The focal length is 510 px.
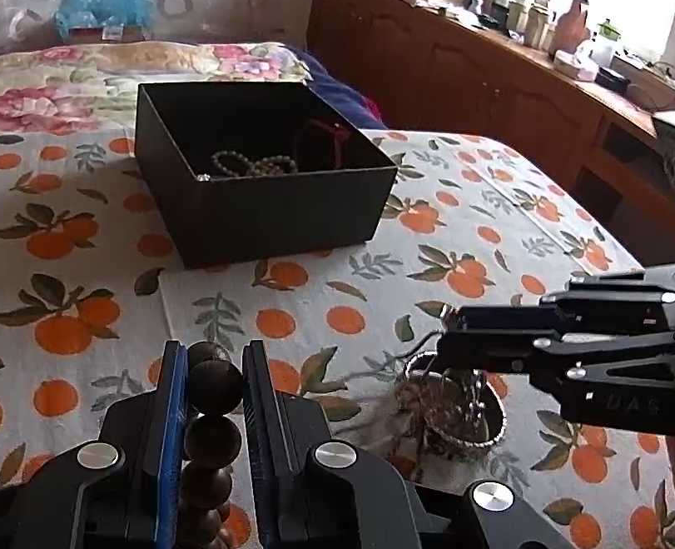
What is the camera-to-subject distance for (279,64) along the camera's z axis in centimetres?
142.1

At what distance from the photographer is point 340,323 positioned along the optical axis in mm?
271

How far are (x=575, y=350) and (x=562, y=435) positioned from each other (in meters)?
0.10

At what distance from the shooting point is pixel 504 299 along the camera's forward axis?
330 millimetres

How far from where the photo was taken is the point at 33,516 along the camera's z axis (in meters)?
0.06

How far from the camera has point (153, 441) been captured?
81 millimetres

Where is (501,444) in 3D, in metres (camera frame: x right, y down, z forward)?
(0.085, 0.084, 0.238)

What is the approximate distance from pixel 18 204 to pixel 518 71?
1503mm

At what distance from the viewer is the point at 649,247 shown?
1522mm

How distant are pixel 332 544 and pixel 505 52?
164.3 centimetres

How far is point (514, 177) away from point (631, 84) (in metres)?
1.34

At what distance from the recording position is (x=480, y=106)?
5.167ft

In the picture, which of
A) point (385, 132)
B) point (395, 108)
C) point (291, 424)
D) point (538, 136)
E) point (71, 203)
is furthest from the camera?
point (395, 108)

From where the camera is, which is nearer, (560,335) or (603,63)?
(560,335)

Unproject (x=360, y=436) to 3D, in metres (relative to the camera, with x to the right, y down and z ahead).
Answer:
(0.013, 0.071, 0.221)

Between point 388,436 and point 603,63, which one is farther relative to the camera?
point 603,63

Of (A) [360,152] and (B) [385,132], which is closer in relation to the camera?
(A) [360,152]

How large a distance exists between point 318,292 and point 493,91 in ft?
4.79

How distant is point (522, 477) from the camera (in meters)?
0.23

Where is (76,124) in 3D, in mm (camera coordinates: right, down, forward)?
(-516, -302, 902)

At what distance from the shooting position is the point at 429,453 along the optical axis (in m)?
0.22

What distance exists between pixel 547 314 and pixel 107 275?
219 mm

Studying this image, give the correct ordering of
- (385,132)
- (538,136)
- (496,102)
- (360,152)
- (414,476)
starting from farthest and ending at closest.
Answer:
1. (496,102)
2. (538,136)
3. (385,132)
4. (360,152)
5. (414,476)
